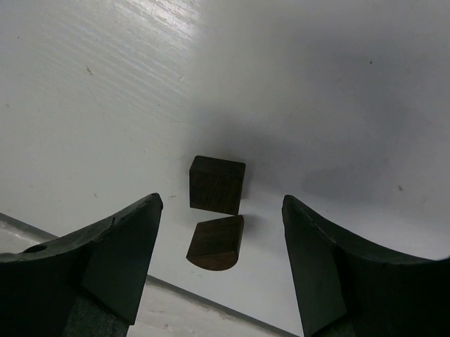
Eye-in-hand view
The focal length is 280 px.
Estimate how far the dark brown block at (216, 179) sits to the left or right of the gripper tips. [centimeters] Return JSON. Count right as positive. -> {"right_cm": -0.3}
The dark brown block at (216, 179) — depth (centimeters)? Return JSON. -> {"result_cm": 15.1}
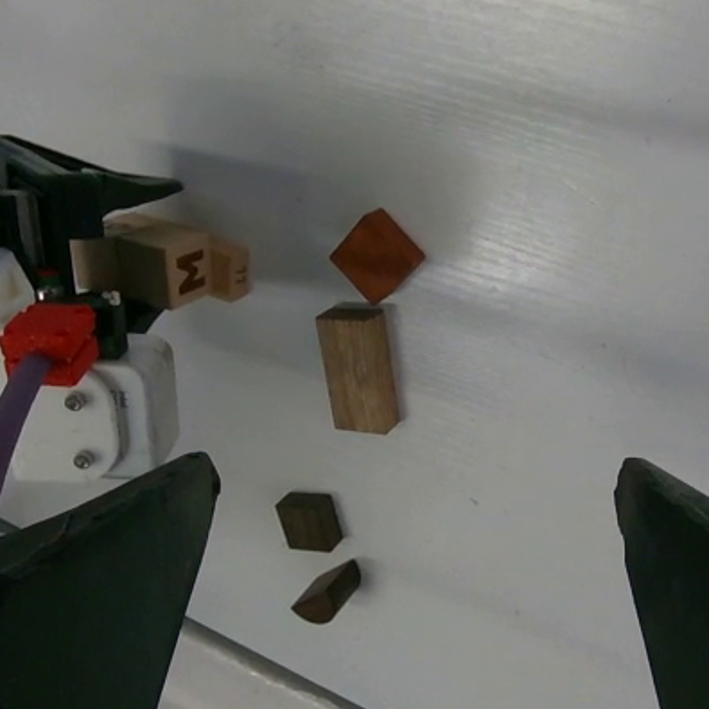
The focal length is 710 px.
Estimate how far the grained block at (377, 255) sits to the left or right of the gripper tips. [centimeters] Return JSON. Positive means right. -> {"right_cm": -2.2}
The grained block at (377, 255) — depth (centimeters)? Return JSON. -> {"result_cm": 30.4}
